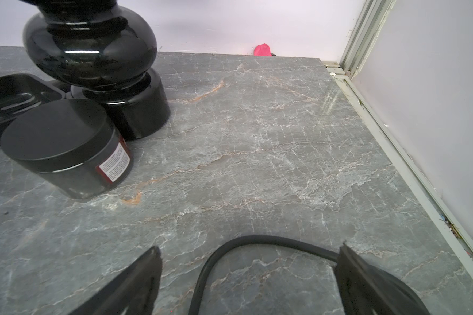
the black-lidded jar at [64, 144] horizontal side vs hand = left
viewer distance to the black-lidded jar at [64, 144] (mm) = 140
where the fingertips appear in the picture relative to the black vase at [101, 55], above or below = below
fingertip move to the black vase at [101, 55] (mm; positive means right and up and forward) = [-126, +92, +109]
